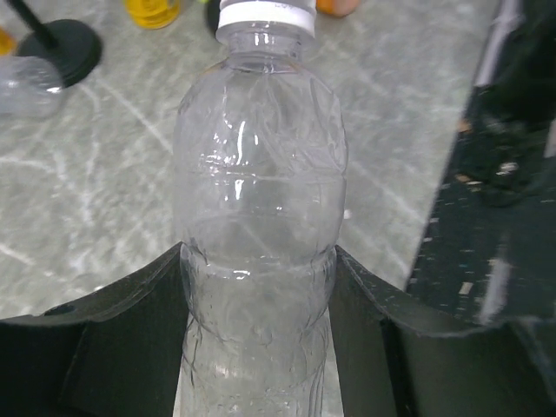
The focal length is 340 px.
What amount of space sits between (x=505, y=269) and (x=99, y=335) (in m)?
0.33

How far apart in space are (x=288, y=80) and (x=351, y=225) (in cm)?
23.9

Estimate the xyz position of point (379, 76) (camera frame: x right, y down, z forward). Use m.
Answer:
(0.117, -0.153, 0.386)

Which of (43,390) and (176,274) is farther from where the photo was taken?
(176,274)

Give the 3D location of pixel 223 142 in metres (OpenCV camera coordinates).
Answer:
(-0.015, -0.019, 0.095)

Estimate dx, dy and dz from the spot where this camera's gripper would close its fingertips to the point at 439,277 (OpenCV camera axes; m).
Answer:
(0.148, 0.041, 0.146)

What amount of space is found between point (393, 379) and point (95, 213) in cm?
35.5

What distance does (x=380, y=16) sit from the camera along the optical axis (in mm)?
423

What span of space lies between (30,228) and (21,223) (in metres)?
0.01

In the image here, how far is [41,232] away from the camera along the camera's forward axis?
345mm

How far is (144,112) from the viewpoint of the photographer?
39.3 cm

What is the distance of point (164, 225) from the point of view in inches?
13.27

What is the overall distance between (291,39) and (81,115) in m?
0.39

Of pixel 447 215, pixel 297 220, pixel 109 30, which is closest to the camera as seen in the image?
pixel 297 220

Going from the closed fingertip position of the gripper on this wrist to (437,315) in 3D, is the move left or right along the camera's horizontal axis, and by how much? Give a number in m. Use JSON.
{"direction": "right", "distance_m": 0.042}

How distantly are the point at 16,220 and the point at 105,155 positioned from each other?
0.364ft

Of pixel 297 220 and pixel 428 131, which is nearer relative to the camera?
pixel 297 220

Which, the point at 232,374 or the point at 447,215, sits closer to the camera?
the point at 232,374

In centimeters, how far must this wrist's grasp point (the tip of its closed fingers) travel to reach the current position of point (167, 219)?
21.7

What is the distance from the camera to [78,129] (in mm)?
391

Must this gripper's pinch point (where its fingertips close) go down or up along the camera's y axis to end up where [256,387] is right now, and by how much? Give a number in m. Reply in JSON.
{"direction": "down", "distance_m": 0.037}

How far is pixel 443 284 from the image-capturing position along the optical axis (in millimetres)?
293

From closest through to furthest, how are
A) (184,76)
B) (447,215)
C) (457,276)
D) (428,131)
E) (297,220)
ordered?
1. (297,220)
2. (457,276)
3. (447,215)
4. (428,131)
5. (184,76)

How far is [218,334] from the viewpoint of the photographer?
10.1cm

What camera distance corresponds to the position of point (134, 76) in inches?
16.38

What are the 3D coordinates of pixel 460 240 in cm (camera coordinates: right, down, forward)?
(16.7, 2.7, 30.6)

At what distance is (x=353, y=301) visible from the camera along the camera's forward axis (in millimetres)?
93
